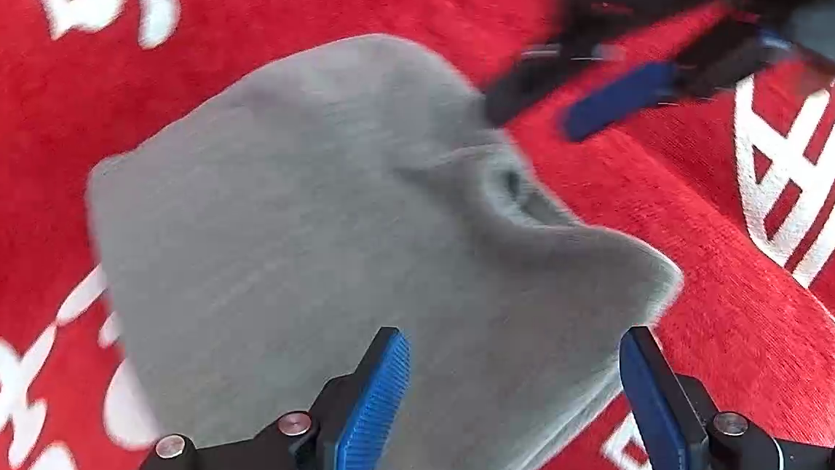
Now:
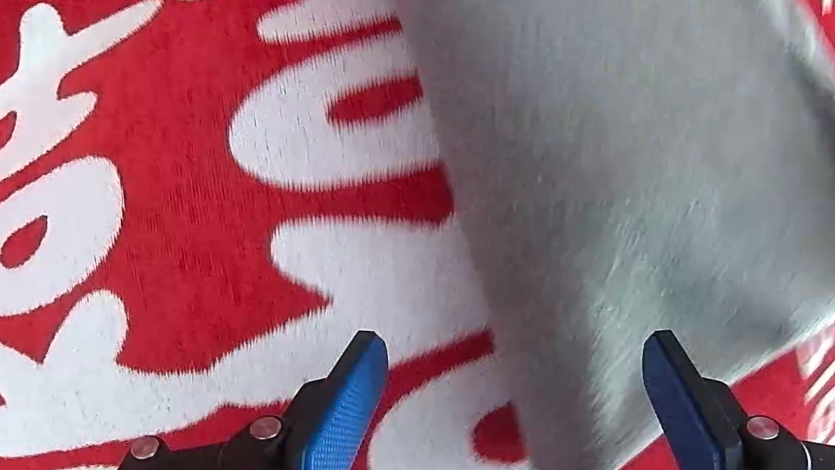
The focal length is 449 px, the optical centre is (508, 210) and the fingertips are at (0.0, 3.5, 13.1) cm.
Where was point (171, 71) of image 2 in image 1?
[74, 376]
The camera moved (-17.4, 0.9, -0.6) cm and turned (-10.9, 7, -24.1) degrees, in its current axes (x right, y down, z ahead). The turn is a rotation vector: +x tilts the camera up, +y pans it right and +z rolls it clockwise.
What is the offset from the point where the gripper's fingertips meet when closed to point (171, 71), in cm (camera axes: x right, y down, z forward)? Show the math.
In image 1: (74, 376)
Lens distortion: too large to triangulate
Estimated depth ≈ 15.1 cm
Right of the camera ≈ -15.0 cm
Down from the camera ≈ -6.2 cm
From the fingertips = (right, down, depth) − fingertips = (-15.0, -6.2, 15.1) − (0.0, 3.5, 13.1) = (-15.0, -9.7, 2.0) cm
Is that point where the fingertips would close? no
